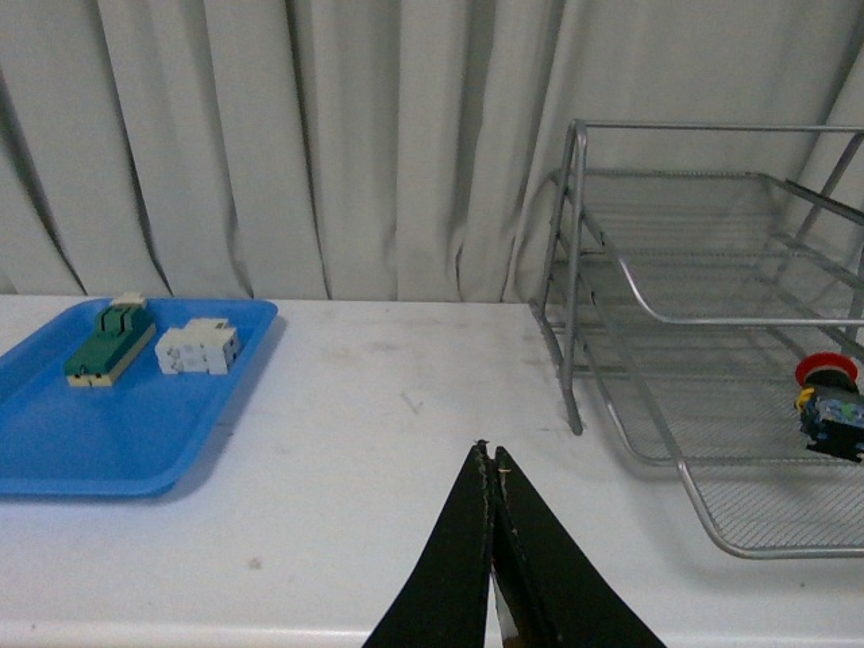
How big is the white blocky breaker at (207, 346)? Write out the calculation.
True span ≈ 8.7 cm
Edge pixels: (155, 346), (240, 346)
Span in the image = 240 - 155 = 85 px
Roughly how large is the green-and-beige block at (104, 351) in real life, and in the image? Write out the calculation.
True span ≈ 12.3 cm
Edge pixels: (75, 387), (144, 304)
Span in the image = √((144 - 75)² + (387 - 304)²) = 108 px
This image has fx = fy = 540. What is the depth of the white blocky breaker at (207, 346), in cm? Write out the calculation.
Distance from the camera = focal length · true span / span in the image = 540 · 8.7 / 85 = 55.3 cm
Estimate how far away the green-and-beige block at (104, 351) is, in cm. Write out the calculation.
Distance from the camera = focal length · true span / span in the image = 540 · 12.3 / 108 = 61.5 cm
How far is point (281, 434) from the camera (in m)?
0.509
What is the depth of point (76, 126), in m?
0.608
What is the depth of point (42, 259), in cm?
71.2
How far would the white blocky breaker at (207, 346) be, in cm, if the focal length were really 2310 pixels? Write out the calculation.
Distance from the camera = focal length · true span / span in the image = 2310 · 8.7 / 85 = 236.4 cm
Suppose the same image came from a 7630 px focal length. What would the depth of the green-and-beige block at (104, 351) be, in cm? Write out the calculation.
Distance from the camera = focal length · true span / span in the image = 7630 · 12.3 / 108 = 869.0 cm
